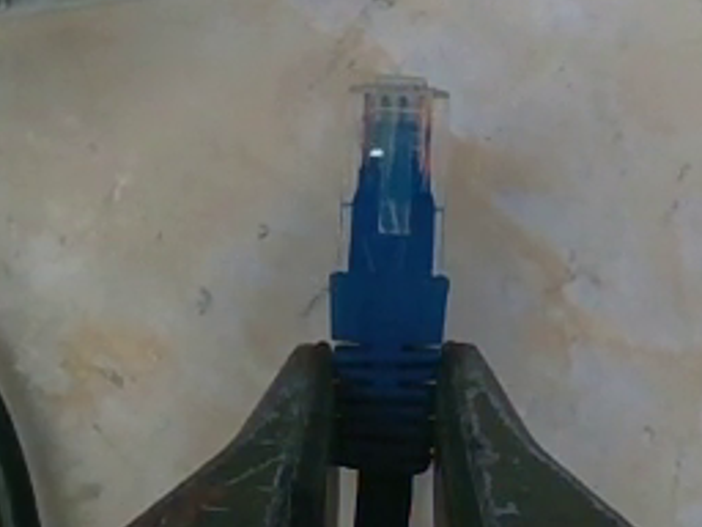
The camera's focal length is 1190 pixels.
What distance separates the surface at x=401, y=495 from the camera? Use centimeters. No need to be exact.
13
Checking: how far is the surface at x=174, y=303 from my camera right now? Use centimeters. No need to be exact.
16
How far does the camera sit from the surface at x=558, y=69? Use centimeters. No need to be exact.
16
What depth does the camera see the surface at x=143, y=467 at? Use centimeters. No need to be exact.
16
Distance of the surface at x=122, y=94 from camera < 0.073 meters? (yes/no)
no
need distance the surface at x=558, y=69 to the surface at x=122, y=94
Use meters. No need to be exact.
0.06
